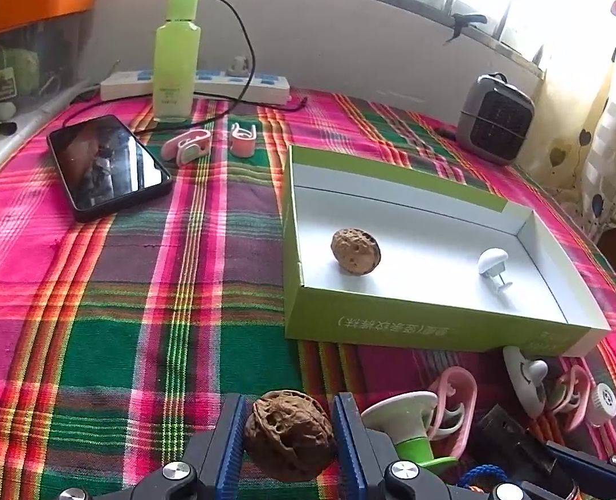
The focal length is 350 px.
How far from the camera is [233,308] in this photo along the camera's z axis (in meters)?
0.170

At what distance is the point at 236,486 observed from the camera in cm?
7.7

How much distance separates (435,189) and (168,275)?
21.7cm

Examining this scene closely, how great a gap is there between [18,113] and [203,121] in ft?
0.990

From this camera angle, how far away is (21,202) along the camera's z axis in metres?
0.203

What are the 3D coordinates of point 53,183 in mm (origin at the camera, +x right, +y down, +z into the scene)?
(-200, -64, 225)

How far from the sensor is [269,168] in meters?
0.290

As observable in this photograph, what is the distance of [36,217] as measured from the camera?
193 millimetres

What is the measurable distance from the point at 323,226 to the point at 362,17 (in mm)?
534

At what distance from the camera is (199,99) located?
410mm

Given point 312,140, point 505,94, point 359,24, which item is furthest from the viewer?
point 359,24

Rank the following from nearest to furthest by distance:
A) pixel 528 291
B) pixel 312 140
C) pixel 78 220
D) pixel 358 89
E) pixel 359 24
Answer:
pixel 78 220 < pixel 528 291 < pixel 312 140 < pixel 359 24 < pixel 358 89

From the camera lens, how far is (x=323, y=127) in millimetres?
401

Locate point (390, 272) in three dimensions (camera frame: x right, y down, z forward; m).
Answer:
(0.052, 0.013, 0.218)

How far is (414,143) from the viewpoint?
0.447 metres

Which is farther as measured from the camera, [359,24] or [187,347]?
[359,24]

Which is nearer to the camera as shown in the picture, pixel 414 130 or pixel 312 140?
pixel 312 140

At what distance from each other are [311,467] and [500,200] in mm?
285

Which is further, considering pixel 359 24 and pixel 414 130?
pixel 359 24

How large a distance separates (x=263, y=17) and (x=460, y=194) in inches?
19.04

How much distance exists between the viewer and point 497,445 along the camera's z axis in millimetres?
122

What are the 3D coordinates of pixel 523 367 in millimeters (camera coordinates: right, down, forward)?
(118, 57, 156)

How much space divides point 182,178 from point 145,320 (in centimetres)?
13.7
